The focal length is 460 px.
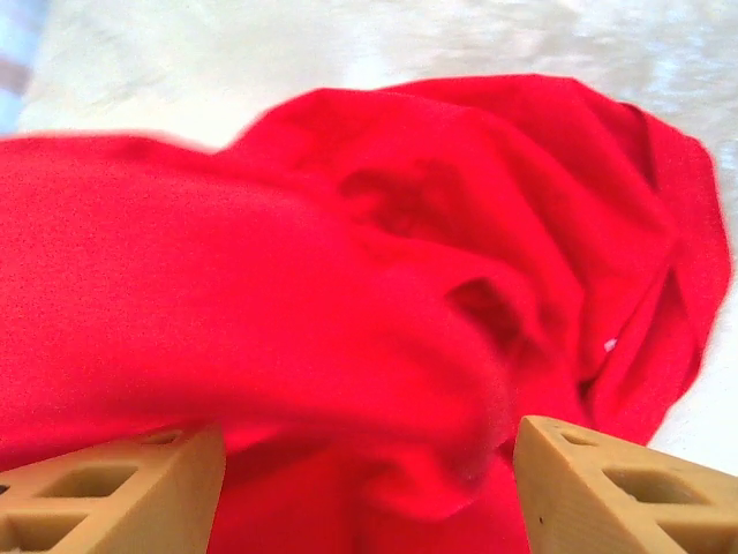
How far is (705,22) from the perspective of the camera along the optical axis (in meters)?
0.220

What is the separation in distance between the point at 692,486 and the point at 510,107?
21.6 centimetres

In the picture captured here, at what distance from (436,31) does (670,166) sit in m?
0.164

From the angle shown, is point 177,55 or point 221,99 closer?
point 221,99

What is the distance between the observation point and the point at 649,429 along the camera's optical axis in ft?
0.635

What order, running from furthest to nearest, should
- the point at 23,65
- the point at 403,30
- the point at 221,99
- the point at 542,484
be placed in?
the point at 23,65 → the point at 221,99 → the point at 403,30 → the point at 542,484

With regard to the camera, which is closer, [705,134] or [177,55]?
[705,134]

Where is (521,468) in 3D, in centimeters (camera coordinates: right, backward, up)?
(3.2, -9.2, -3.9)

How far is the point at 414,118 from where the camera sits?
0.242m

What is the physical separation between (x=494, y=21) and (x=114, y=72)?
38.5 cm

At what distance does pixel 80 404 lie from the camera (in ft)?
0.264

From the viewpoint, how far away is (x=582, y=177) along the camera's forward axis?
224 millimetres

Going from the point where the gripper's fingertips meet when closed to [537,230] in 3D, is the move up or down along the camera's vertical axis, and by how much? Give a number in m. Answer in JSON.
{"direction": "up", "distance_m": 0.055}

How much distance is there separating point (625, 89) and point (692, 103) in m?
0.031

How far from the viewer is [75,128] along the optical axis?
0.475 metres

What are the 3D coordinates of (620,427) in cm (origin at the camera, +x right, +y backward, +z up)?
(11.1, -19.6, -6.7)

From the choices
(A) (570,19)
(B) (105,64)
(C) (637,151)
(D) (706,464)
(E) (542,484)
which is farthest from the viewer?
(B) (105,64)

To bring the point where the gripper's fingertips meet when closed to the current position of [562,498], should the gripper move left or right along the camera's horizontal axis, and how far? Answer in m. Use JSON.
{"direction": "right", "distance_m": 0.031}

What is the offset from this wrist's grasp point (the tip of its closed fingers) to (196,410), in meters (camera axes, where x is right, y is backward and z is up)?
(-0.035, 0.002, 0.006)

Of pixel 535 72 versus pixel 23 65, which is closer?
pixel 535 72

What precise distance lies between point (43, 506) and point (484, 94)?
0.833ft

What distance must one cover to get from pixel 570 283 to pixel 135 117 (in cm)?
41.0

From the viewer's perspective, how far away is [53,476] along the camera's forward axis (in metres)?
0.068

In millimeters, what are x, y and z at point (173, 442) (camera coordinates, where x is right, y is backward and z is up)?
(-34, -80, -30)

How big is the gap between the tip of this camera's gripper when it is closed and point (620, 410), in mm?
155

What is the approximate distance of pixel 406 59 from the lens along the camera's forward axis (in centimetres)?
29.7

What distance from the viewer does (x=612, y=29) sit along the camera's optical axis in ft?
0.785
